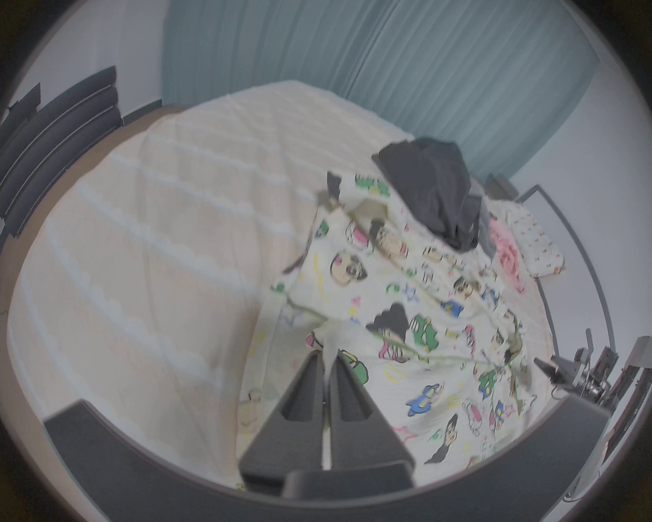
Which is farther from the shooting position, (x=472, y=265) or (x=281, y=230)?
(x=472, y=265)

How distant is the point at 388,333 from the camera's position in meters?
0.16

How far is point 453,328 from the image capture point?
0.650 feet

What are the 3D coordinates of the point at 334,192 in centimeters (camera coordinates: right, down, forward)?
(1.1, -7.5, 18.7)

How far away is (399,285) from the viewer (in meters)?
0.19

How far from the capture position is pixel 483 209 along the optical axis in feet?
1.14

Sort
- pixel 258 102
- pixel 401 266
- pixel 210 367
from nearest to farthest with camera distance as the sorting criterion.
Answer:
pixel 210 367
pixel 401 266
pixel 258 102

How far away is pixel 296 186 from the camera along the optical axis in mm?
236

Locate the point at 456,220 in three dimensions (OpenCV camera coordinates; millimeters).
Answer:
(256, -79, 289)

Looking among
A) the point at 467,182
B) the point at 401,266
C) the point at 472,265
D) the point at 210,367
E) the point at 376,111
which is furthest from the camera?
the point at 376,111

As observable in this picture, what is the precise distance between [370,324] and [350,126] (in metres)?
0.58

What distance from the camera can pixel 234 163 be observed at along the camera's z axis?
0.22m

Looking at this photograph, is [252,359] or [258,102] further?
[258,102]

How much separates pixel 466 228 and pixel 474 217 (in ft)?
0.10

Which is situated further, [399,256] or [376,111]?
[376,111]

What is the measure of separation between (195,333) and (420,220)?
1.217 ft

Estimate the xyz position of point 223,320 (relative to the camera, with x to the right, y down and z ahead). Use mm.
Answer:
(-81, 49, 126)

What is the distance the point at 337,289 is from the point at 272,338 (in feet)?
0.24

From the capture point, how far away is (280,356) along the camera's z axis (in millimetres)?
122

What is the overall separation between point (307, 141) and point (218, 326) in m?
0.36

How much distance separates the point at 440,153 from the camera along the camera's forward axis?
30.7 cm

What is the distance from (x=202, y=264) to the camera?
14.0 centimetres
